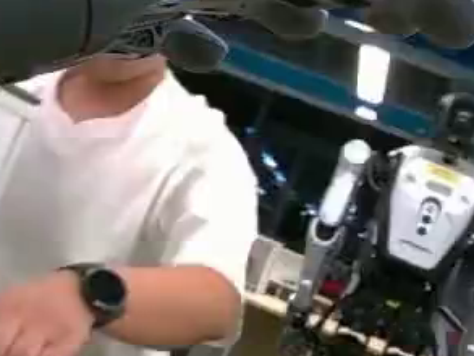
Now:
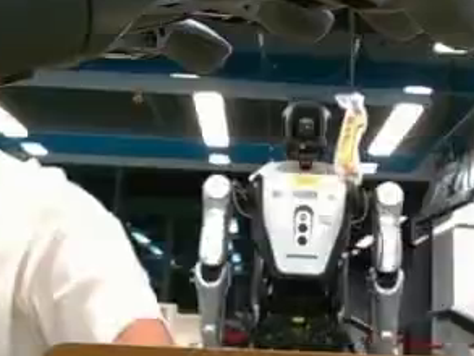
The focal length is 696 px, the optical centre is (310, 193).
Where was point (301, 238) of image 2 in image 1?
[421, 229]
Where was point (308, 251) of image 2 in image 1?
[423, 243]
